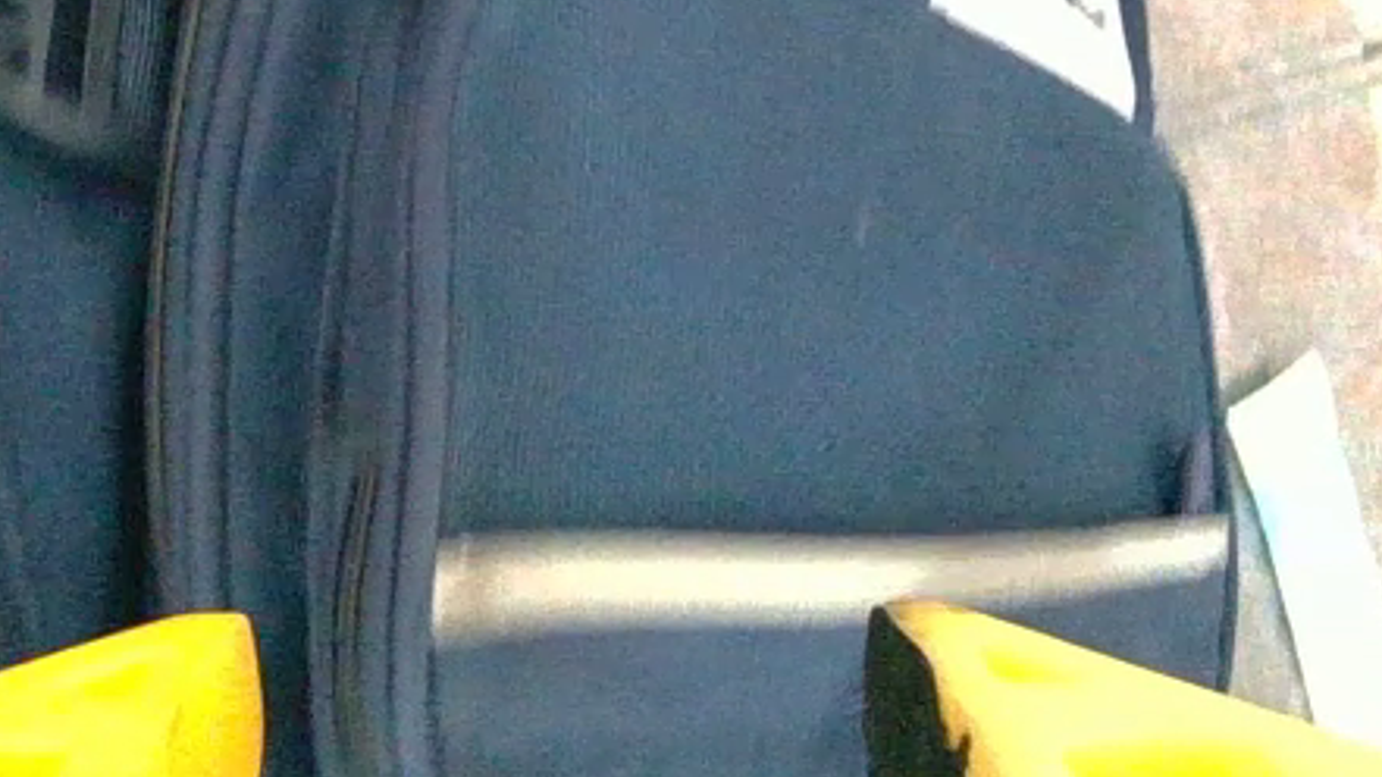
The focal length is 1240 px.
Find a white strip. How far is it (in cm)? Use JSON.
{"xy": [571, 581], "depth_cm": 16.5}
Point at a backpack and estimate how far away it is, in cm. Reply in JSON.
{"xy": [531, 211], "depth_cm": 17.2}
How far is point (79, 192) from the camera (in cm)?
16.4
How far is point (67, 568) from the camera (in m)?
0.155
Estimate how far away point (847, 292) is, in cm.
20.7
